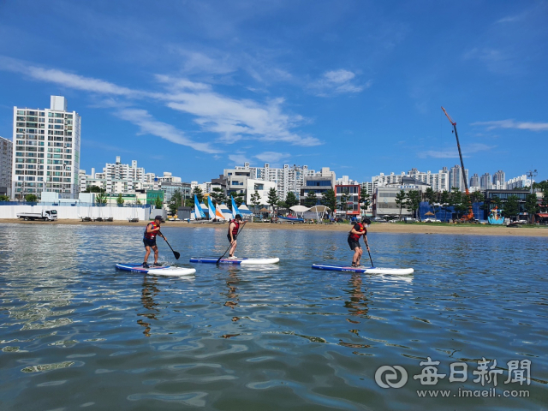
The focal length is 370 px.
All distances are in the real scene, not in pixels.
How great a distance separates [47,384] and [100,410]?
121 cm

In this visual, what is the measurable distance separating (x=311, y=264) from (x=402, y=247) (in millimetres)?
15389

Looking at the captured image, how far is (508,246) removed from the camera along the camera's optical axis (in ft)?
118

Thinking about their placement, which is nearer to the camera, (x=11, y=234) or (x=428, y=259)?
(x=428, y=259)

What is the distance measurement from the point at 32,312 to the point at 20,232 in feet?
129

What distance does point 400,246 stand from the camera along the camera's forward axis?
3362 cm

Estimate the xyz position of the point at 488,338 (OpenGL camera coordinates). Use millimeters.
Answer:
(4345, -2697, -7477)

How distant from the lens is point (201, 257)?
21.3 m

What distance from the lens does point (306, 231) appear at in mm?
60688

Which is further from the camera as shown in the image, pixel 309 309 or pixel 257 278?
pixel 257 278

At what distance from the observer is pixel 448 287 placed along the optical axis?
13.4 metres

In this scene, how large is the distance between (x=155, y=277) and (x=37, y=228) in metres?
46.2

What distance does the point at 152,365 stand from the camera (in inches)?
231

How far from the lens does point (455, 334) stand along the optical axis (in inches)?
305

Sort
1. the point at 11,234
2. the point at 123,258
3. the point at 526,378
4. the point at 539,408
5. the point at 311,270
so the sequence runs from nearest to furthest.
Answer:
the point at 539,408 < the point at 526,378 < the point at 311,270 < the point at 123,258 < the point at 11,234

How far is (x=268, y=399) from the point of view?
493 centimetres

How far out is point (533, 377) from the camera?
18.8 ft

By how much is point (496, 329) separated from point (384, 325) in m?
2.44

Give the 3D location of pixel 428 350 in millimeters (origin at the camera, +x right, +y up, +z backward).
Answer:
(2822, -2650, -6738)

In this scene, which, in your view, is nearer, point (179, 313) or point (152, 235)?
point (179, 313)

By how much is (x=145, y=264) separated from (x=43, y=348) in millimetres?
9416

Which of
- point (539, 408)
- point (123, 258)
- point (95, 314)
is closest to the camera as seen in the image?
point (539, 408)

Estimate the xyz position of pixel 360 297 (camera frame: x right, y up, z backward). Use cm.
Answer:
(265, -281, -1126)
